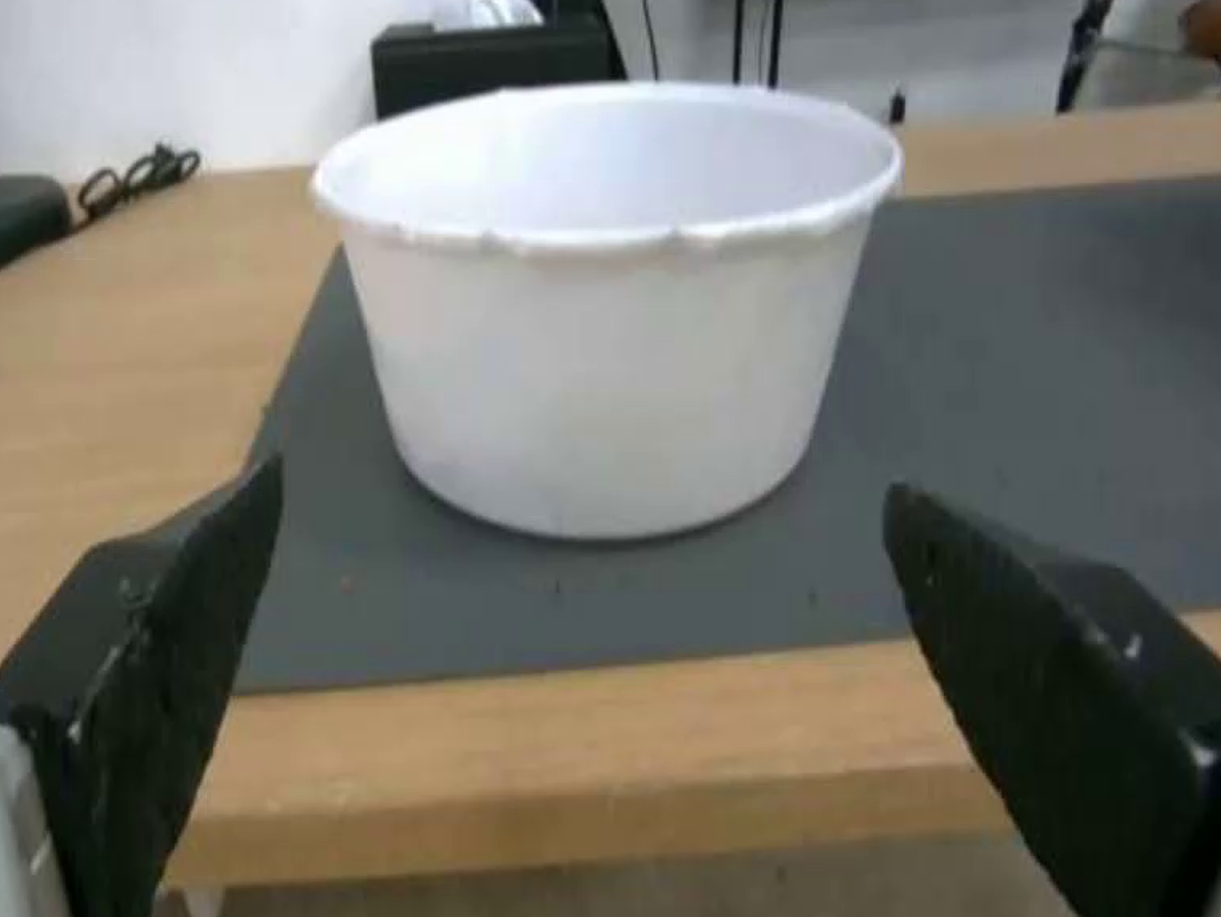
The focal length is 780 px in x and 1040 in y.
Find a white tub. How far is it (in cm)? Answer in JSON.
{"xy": [603, 273], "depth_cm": 23.5}
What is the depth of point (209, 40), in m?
0.76
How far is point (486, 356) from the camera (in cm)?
25.8
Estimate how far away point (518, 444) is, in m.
0.27
